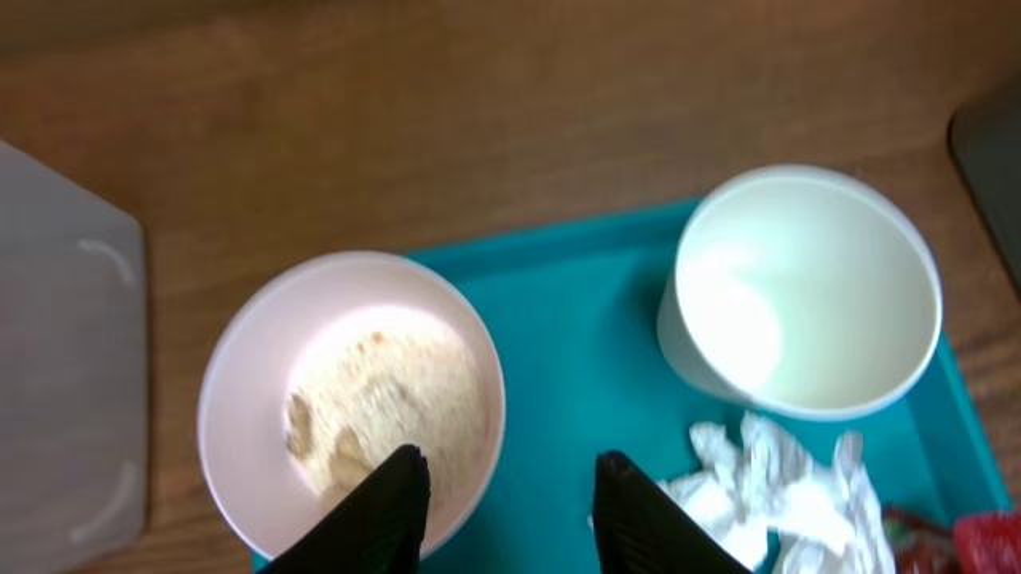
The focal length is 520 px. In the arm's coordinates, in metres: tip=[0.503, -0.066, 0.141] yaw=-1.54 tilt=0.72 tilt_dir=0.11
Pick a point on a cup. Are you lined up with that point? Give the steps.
Cup: pixel (800, 321)
Where the gripper would land if it went straight down: (532, 445)
Gap right in the image ≈ 0.111 m
Gap up in the image ≈ 0.050 m
Image right, in the arm's axes = (cos(yaw), sin(yaw)) = (cos(-1.54), sin(-1.54)) = (0.031, -1.000)
Image up, in the arm's axes = (-sin(yaw), cos(yaw)) = (1.000, 0.031)
Move = gap right × image right + gap up × image up = 0.111 × (0.031, -1.000) + 0.050 × (1.000, 0.031) = (0.053, -0.109) m
Goal = tip + move = (0.503, -0.066) + (0.053, -0.109) = (0.556, -0.175) m
Length of the move = √(0.053² + (-0.109)²) = 0.121 m
Lined up (within 0.02 m)? 0.121 ≥ 0.02, so no
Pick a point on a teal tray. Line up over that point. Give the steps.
Teal tray: pixel (562, 281)
Where the gripper would land if it went straight down: (532, 445)
Gap right in the image ≈ 0.014 m
Gap up in the image ≈ 0.075 m
Image right, in the arm's axes = (cos(yaw), sin(yaw)) = (cos(-1.54), sin(-1.54)) = (0.031, -1.000)
Image up, in the arm's axes = (-sin(yaw), cos(yaw)) = (1.000, 0.031)
Move = gap right × image right + gap up × image up = 0.014 × (0.031, -1.000) + 0.075 × (1.000, 0.031) = (0.075, -0.012) m
Goal = tip + move = (0.503, -0.066) + (0.075, -0.012) = (0.578, -0.078) m
Length of the move = √(0.075² + (-0.012)²) = 0.076 m
Lined up already (within 0.02 m)? 0.076 ≥ 0.02, so no
